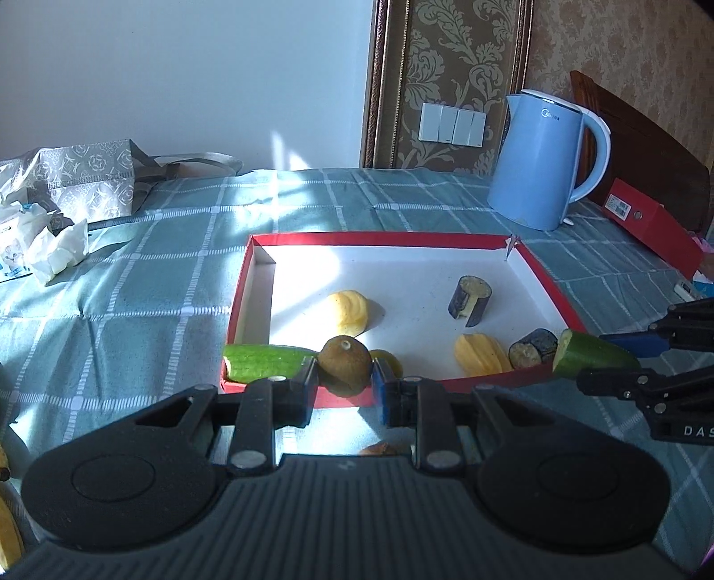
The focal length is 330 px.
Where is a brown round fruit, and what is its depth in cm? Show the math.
Position in the image: (343, 359)
Endpoints: (344, 335), (344, 396)
Size in the image = 396 - 335 = 61 px
Physical size ≈ 2.8 cm
Depth = focal length × physical size / size in the image = 330 × 2.8 / 61 = 15.1 cm
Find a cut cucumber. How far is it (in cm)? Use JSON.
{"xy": [579, 351], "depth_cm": 17.1}
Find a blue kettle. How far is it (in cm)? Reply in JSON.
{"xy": [534, 188], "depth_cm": 47.8}
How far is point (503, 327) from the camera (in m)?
0.30
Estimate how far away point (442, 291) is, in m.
0.34
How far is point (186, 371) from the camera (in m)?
0.23
